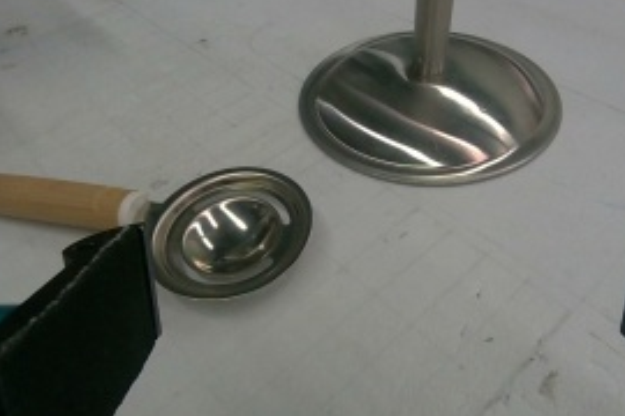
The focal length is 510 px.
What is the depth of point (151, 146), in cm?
28.1
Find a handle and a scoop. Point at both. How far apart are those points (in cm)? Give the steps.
Handle: pixel (59, 202), depth ≈ 23.0 cm
Scoop: pixel (228, 229), depth ≈ 22.6 cm
Difference across the image ≈ 8.0 cm
Depth difference = 23.0 − 22.6 = 0.4 cm
Distance = √(difference across the image² + depth difference²) = √(8.0² + 0.4²) = 8.0 cm
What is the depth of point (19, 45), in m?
0.37
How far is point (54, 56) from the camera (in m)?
0.36
